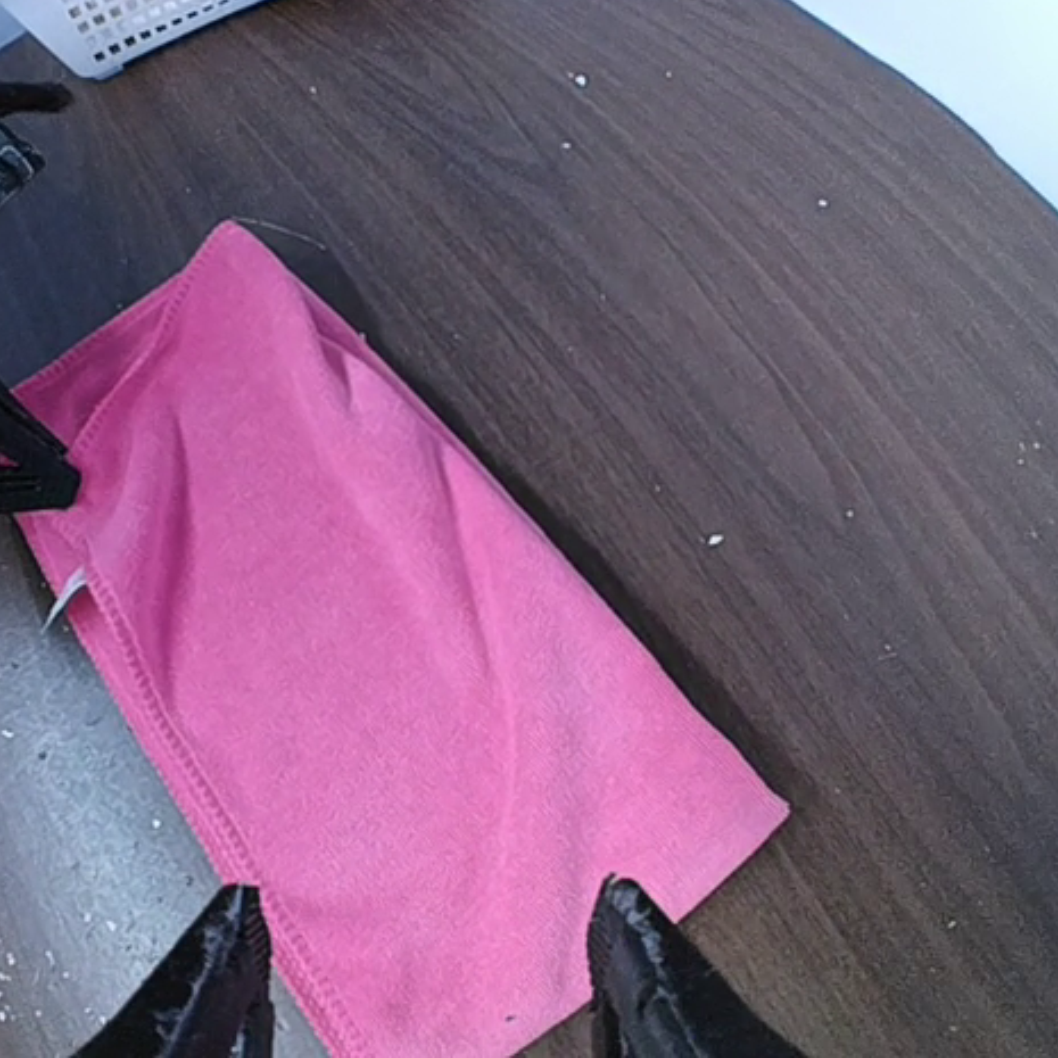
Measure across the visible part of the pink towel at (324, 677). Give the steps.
Real size ≈ 14.2 cm
Edges: (182, 805), (514, 508)
Apparent size = √((514 - 182)² + (805 - 508)²) = 445 px
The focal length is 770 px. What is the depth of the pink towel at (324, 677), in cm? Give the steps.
Depth = focal length × real size / apparent size = 770 × 14.2 / 445 = 24.6 cm
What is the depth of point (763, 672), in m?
0.230
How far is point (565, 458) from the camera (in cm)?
26.9
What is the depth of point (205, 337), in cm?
29.1
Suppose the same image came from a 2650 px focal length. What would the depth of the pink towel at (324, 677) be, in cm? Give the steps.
Depth = focal length × real size / apparent size = 2650 × 14.2 / 445 = 84.6 cm
